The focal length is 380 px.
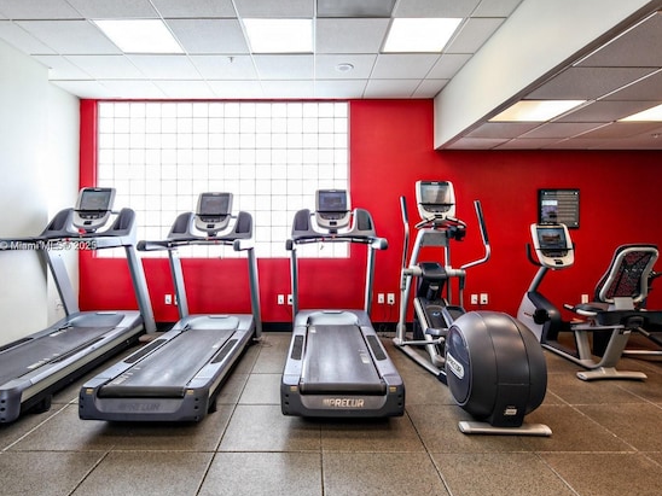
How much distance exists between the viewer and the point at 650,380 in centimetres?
353

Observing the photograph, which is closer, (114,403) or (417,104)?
(114,403)

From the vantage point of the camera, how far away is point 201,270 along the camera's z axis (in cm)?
517

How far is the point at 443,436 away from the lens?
8.21 ft

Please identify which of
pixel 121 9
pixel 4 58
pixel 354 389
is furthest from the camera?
pixel 4 58

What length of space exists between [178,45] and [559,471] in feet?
15.4

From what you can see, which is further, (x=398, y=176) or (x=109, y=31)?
(x=398, y=176)

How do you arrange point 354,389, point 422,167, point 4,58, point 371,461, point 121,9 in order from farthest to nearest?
point 422,167
point 4,58
point 121,9
point 354,389
point 371,461

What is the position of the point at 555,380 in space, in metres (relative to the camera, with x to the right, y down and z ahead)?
(2.08, 1.23, 3.53)

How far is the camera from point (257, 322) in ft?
15.0

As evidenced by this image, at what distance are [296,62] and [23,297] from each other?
393cm

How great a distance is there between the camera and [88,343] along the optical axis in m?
3.70

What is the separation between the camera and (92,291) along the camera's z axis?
17.0 feet

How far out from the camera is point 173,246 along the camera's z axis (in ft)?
14.3

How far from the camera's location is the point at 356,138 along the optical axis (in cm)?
522

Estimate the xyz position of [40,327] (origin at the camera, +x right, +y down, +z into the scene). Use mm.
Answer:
(-3336, 914, 4313)

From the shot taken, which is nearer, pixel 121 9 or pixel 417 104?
pixel 121 9

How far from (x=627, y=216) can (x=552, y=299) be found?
1.56 metres

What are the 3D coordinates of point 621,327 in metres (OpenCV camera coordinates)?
(2.61, 0.72, 3.41)

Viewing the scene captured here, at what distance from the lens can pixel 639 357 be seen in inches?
165

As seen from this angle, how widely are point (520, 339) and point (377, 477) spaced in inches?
48.5

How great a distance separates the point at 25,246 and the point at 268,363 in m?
2.71

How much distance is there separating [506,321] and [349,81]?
11.2ft
